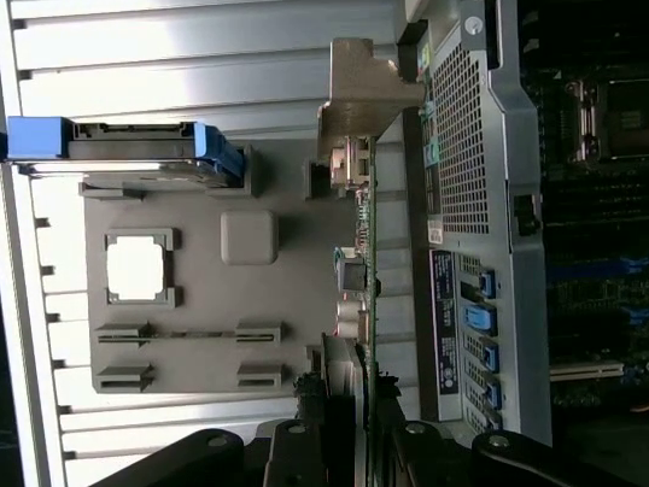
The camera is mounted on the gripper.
How far does the spot at pixel column 139, row 383 lie from the point of view of this shot?
around 365 mm
What depth does the camera see the spot at pixel column 638, row 193 at?
around 379 mm
Tell me the distance from the viewpoint to the spot at pixel column 285, row 310.
around 391 mm
Does the spot at pixel column 117, row 192 fall at a range of less than 200 mm from the camera?
nope
Find the distance between the spot at pixel column 173, row 159 and the camera.
around 237 mm
Tell me the distance from the viewpoint to the spot at pixel column 123, row 240.
around 369 mm
Tell me how far it is between the spot at pixel column 117, row 192 and the spot at pixel column 579, row 41.
around 369 mm
Tell me if the spot at pixel column 579, row 41 is nearer to the camera than 550 mm.
yep
